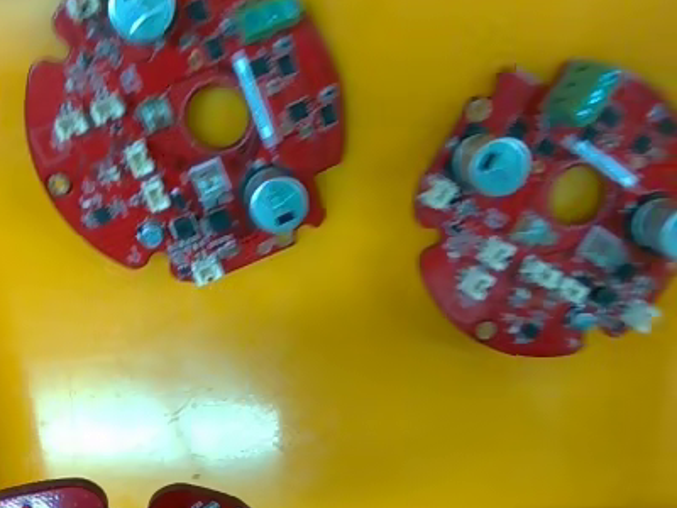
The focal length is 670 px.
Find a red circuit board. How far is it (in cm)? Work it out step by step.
Position in the image: (527, 276)
Edge pixels: (546, 83), (546, 356)
Apparent size = 356 − 83 = 273 px
Physical size ≈ 8.6 cm
Distance = focal length × physical size ÷ apparent size = 670 × 8.6 ÷ 273 = 21.1 cm
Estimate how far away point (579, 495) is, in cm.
26.1
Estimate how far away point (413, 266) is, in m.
0.219
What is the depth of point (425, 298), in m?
0.224
